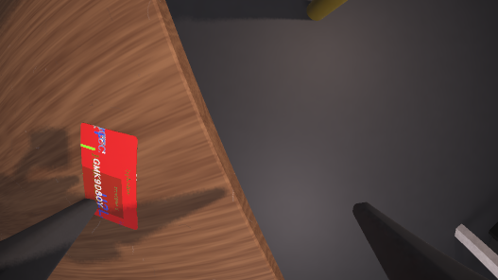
Ignoring left-right and up-down, how far ahead of the fingers along the approach axis is the spot at pixel 55,123? I need it in centimetres. Answer in a sentence. Measured along the approach axis, the fingertips are short of the spot at pixel 55,123 by 7.5 centimetres.
What is the fingertip distance to the card near 111,173? I need it in centimetres. Answer in a sentence. The gap from the gripper tips to the card near 111,173 is around 12.0 centimetres.
hmm, the spot at pixel 25,52... left of my hand or right? Answer in a sentence. For alignment with the spot at pixel 25,52, the direction of travel is left.
What planar move lines the claw up with the spot at pixel 55,123, no forward motion? I need it in centimetres. Answer in a sentence. In the plane at right angles to the fingers, the tool must move to align with the spot at pixel 55,123 by 15.2 centimetres to the left and 1.9 centimetres up.
How far must the jaws travel forward to reach the level of the spot at pixel 25,52? I need it in centimetres. Answer in a sentence. The spot at pixel 25,52 lies ahead of the gripper tips, along the gripper axis, by 7.6 centimetres.
